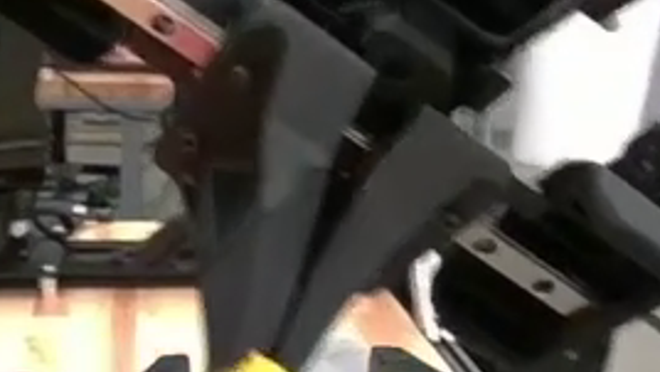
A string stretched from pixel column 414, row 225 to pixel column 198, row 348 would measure 45.8 cm.
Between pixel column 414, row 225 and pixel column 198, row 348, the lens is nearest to pixel column 414, row 225.
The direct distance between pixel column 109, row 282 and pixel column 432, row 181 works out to 56.9 cm.
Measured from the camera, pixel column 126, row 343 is 60.3 cm away.
